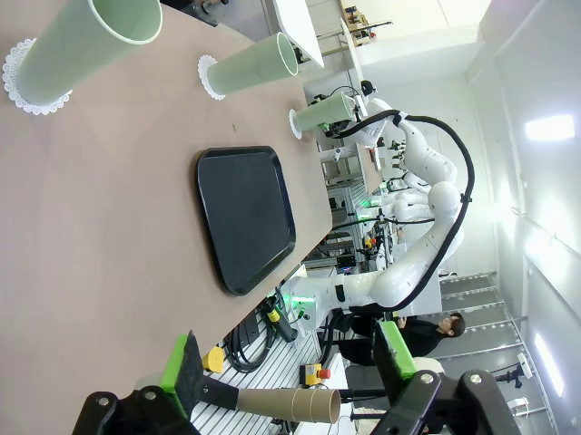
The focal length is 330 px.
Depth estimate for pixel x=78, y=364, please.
10.7 inches
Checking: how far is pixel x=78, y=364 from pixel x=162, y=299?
6.0 inches
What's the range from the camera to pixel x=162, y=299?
16.0 inches
